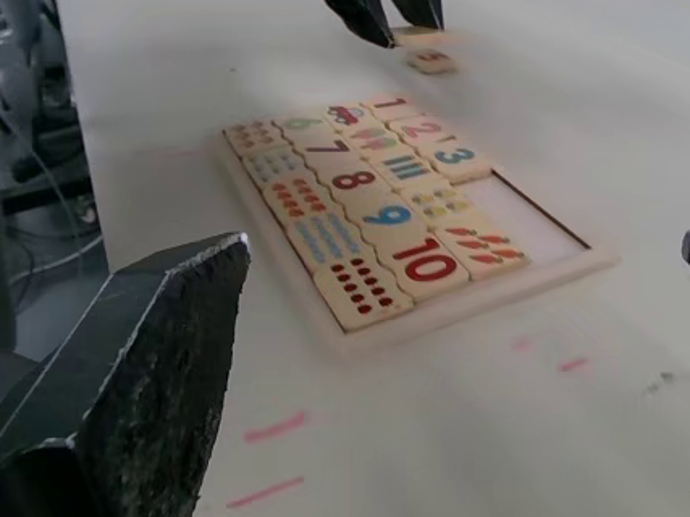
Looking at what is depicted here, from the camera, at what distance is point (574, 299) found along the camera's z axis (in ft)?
0.779

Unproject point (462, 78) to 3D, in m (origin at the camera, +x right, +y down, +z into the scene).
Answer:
(0.081, -0.124, 0.421)

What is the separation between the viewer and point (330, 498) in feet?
0.595

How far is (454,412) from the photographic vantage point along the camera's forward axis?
0.657ft

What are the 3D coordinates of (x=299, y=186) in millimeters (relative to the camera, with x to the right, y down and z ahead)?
(-22, -35, 310)

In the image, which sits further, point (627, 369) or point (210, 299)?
point (627, 369)

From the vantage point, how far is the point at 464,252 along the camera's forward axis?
0.259m

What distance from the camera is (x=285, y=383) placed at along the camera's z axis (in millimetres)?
215

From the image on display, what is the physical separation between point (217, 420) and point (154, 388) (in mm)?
22

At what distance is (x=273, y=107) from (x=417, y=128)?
0.097 meters

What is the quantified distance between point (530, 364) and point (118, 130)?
0.283m

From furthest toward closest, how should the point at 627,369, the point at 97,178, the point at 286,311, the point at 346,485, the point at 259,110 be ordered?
the point at 259,110 > the point at 97,178 > the point at 286,311 > the point at 627,369 > the point at 346,485

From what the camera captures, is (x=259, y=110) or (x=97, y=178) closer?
(x=97, y=178)

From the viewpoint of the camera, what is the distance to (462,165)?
319 mm

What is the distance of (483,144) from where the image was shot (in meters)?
0.342

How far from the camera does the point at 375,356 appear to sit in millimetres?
221

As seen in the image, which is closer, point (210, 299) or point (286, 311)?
point (210, 299)

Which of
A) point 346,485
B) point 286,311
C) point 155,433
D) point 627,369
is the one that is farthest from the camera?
point 286,311

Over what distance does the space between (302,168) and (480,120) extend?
117mm

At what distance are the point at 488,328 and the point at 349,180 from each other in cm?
11.7

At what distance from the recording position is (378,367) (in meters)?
0.217

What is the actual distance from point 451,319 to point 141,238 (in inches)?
5.72

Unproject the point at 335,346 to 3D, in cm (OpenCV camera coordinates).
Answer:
(-0.3, 3.1, 22.5)
